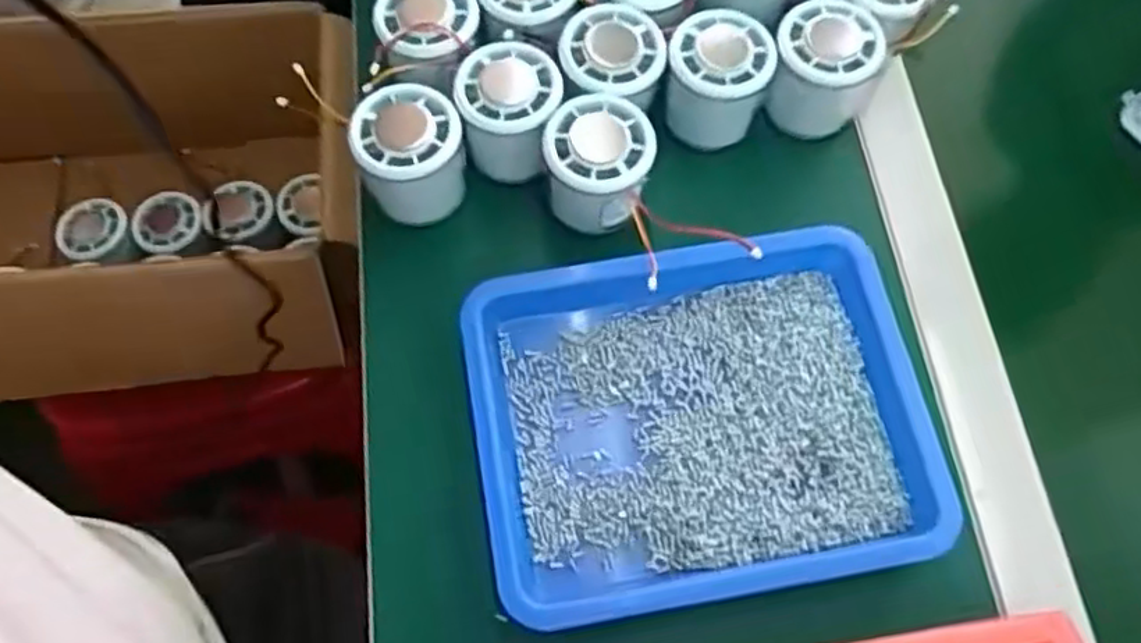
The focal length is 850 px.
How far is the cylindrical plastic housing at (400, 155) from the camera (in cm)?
46.8
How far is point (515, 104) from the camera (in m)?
0.446
